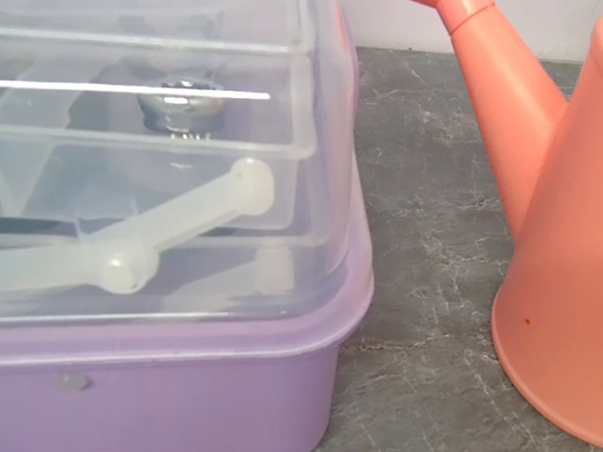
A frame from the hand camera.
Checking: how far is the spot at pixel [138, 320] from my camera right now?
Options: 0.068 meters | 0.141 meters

0.141 meters

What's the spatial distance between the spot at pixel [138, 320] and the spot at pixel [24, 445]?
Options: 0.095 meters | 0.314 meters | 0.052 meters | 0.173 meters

0.052 meters

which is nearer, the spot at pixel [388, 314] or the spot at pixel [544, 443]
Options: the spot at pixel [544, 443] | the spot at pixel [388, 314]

the spot at pixel [544, 443]

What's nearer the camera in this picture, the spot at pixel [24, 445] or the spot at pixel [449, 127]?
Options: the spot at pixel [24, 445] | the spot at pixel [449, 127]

the spot at pixel [24, 445]

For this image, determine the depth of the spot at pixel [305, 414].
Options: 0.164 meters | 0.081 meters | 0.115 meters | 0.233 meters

0.164 meters

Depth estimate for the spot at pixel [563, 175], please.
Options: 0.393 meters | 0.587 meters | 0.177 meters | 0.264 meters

0.177 meters

